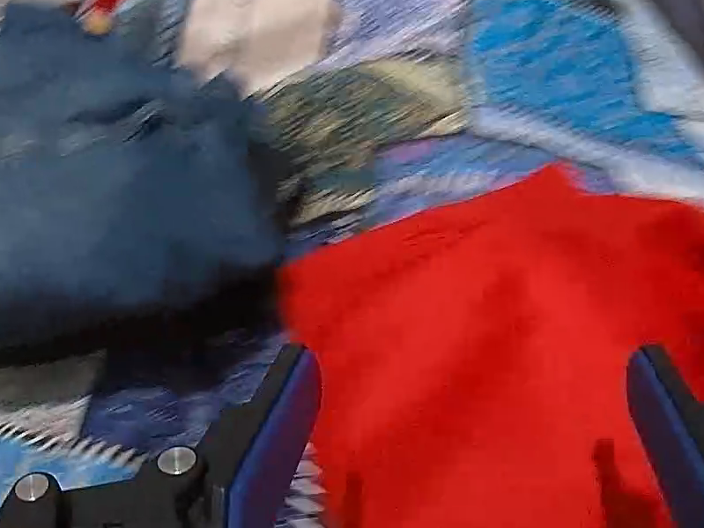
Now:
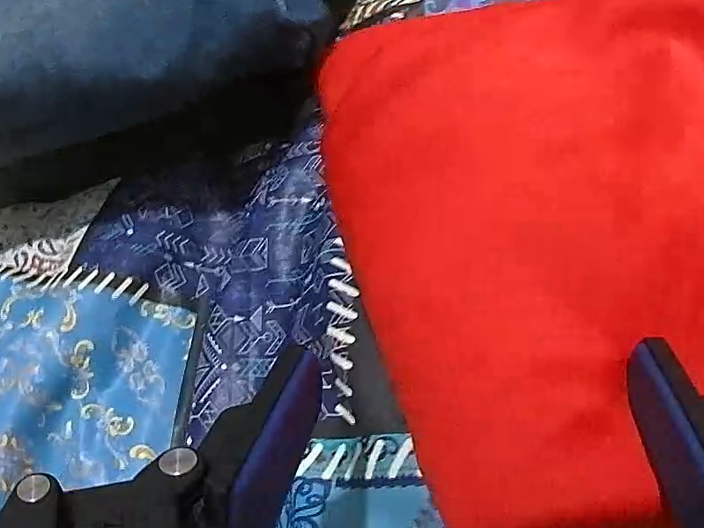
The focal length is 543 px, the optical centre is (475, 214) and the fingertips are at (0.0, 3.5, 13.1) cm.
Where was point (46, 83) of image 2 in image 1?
[39, 298]
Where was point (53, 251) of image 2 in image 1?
[58, 417]
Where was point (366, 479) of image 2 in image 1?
out of view
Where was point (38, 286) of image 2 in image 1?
[48, 450]
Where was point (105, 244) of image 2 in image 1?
[106, 418]
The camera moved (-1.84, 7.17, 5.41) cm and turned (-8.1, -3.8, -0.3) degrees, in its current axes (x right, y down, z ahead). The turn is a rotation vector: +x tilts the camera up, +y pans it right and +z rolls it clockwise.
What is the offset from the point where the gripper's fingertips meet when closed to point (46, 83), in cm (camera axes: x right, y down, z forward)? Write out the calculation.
Match in image 1: (39, 298)
Lens distortion: too large to triangulate
Depth ~ 18.4 cm
Right of the camera ~ -19.6 cm
Down from the camera ~ -6.0 cm
From the fingertips = (right, down, depth) - fingertips = (-19.6, -6.0, 18.4) - (0.0, 3.5, 13.1) = (-19.6, -9.5, 5.3) cm
Between the fingers? no
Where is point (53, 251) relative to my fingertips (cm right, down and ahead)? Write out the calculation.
Match in image 1: (58, 417)
Lens distortion: too large to triangulate
Depth ~ 23.7 cm
Right of the camera ~ -23.8 cm
Down from the camera ~ 2.1 cm
From the fingertips = (right, down, depth) - fingertips = (-23.8, 2.1, 23.7) - (0.0, 3.5, 13.1) = (-23.8, -1.4, 10.6) cm
Between the fingers? no
